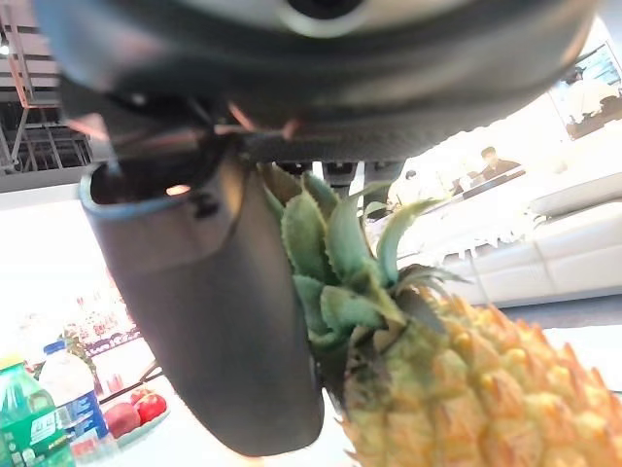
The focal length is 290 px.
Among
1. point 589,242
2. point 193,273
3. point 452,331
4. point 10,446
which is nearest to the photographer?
point 193,273

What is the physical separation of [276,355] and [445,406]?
0.048m

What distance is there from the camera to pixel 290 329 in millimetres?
75

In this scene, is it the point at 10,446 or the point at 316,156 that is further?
the point at 10,446

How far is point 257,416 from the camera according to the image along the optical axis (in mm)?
82

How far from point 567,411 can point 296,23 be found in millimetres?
106

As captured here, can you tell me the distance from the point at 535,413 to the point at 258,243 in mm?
84

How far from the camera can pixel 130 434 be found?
0.523m

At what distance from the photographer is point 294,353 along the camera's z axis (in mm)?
78

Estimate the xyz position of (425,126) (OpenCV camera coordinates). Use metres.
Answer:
(0.022, -0.021, 0.055)

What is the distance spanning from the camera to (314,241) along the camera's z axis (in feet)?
0.283

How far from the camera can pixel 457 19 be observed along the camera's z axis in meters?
0.040

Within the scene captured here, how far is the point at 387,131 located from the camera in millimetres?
56

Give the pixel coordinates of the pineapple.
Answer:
(467, 390)

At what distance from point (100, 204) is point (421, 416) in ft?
0.303

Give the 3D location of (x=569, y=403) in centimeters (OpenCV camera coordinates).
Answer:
(6.8, 4.3, 7.5)

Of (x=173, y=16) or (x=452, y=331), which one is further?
(x=452, y=331)

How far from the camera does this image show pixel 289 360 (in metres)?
0.077
